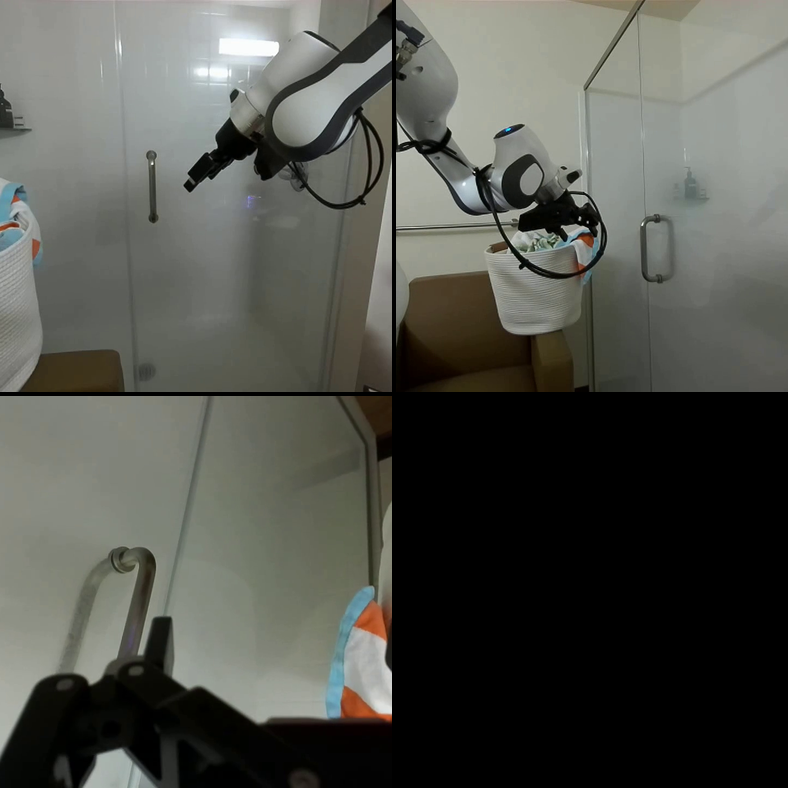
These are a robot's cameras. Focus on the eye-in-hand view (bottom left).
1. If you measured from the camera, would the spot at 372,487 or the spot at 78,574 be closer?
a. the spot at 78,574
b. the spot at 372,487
a
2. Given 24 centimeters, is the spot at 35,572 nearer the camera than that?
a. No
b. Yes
a
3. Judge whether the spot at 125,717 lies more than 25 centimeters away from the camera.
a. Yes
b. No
b
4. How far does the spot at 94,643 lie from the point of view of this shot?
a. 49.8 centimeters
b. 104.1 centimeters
a
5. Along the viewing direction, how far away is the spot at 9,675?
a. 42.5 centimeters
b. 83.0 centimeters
a
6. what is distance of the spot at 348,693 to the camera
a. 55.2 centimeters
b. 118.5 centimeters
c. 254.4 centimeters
a
